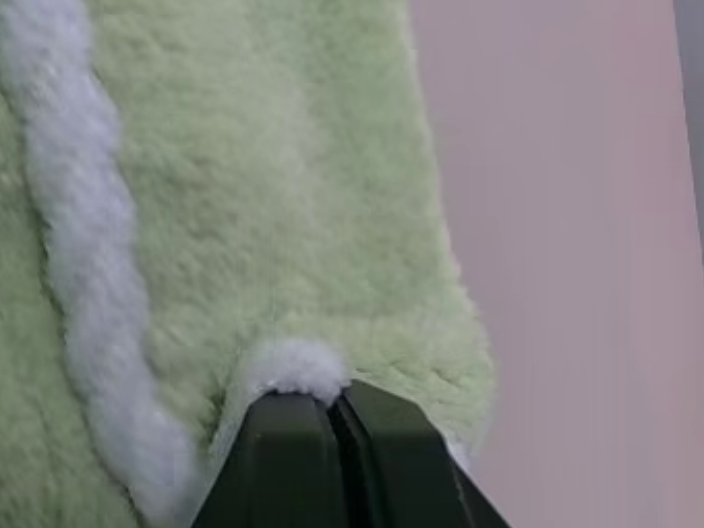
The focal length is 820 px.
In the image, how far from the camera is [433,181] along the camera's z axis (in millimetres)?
129

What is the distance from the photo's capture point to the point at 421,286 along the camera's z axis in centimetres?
12.3

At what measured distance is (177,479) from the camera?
7.8 centimetres

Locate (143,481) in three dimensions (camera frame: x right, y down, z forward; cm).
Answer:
(-2.0, 2.1, 7.6)

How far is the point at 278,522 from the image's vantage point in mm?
64

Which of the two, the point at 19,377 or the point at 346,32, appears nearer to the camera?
the point at 19,377

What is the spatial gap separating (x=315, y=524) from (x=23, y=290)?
3.3 cm

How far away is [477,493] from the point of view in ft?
0.242

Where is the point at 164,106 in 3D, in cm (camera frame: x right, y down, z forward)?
(-1.9, -1.6, 8.2)

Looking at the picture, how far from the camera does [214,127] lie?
0.291ft

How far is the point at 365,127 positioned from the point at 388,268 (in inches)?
0.81

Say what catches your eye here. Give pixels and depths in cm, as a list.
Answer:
- white edging [292, 373]: 8.7 cm

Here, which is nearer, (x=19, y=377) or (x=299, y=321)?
(x=19, y=377)

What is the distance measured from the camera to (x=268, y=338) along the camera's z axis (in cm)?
9.1

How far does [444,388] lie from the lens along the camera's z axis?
12.0 cm

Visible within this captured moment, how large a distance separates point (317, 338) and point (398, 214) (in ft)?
0.097

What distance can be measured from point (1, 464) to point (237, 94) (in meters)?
0.050
